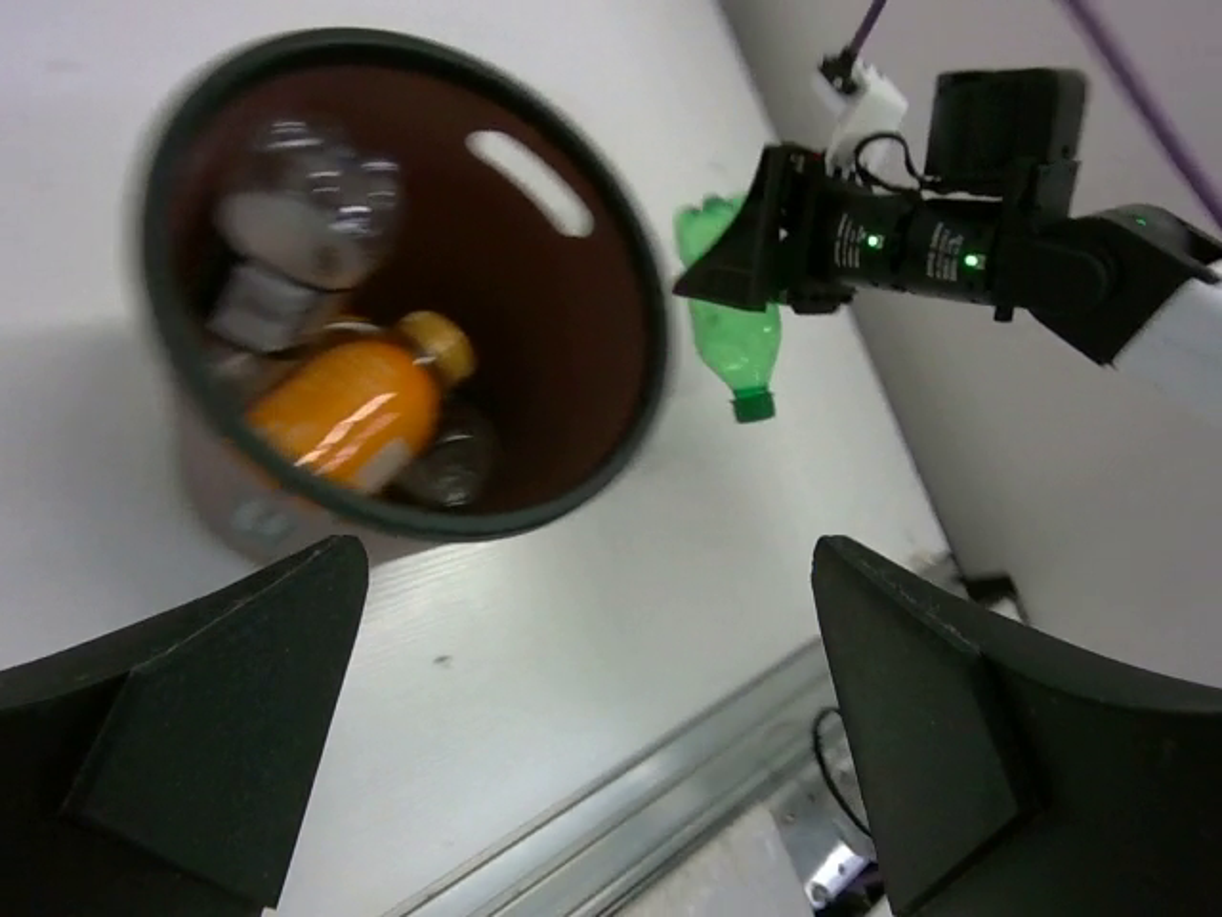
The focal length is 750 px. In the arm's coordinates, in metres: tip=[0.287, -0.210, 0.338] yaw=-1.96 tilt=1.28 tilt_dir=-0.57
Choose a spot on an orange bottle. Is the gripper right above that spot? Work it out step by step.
Orange bottle: at (354, 415)
Where the gripper would land: (299, 673)
Gap right in the picture ≈ -0.016 m, ignoring height (the point only appears right of the landing spot because of the viewpoint)
Gap up in the picture ≈ 0.096 m
Picture right, in the arm's axes = (cos(yaw), sin(yaw)) = (cos(-1.96), sin(-1.96)) = (-0.379, -0.925)
Picture up, in the arm's axes = (-sin(yaw), cos(yaw)) = (0.925, -0.379)
Move = gap right · picture right + gap up · picture up = -0.016 · (-0.379, -0.925) + 0.096 · (0.925, -0.379) = (0.095, -0.022) m
New position = tip + move = (0.287, -0.210) + (0.095, -0.022) = (0.382, -0.232) m
Distance to move = √(0.095² + (-0.022)²) = 0.098 m
Lined up (within 0.02 m)? 0.098 ≥ 0.02, so no
